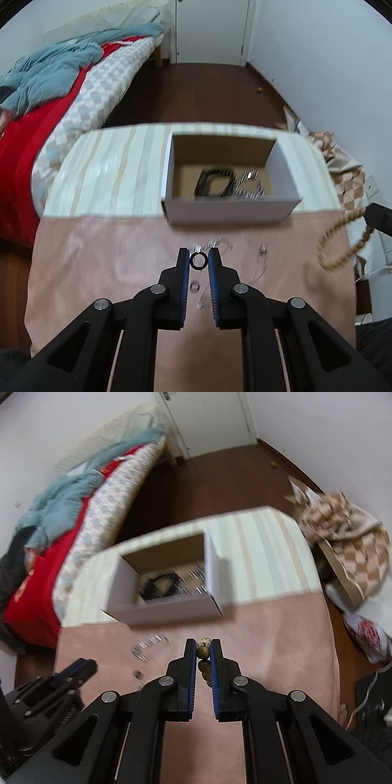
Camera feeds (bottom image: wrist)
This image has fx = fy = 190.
> What distance separates the checkered bag near (348, 537) from the camera? In cm, please. Digits only.
47.8
> What distance separates the point at (58, 662) from the camera? In cm, please. Digits only.
34.6
> What distance separates the point at (129, 708) from the camera? In cm, please. Digits only.
6.1
> What distance separates the point at (333, 567) from the camera? In cm, please. Digits only.
47.0
